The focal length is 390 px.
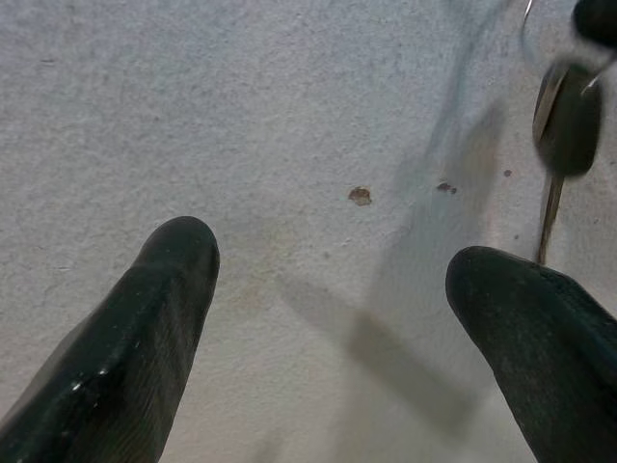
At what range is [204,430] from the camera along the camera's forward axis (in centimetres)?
19.0

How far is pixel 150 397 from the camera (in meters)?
0.064

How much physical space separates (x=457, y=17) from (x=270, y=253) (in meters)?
0.105

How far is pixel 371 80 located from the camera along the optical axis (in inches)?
5.17

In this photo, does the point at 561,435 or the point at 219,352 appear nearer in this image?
the point at 561,435

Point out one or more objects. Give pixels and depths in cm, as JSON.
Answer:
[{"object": "key", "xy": [568, 130], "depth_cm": 15.4}]

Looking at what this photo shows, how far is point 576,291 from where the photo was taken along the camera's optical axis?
7.2 centimetres

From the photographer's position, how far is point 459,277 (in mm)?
99

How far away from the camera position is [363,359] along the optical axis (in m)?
0.208

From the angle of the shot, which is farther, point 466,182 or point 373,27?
point 466,182

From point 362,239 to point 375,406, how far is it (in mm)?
121

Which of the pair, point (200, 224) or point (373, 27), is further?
point (373, 27)

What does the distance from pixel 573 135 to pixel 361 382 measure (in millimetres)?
156

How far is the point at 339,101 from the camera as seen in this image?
0.431 ft

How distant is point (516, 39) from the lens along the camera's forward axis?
14.3 cm

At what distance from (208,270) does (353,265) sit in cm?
9.0

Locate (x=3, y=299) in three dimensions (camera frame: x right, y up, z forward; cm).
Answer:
(-9.8, -2.2, 12.4)

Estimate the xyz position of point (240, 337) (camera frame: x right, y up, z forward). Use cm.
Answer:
(-3.1, -4.6, 16.9)
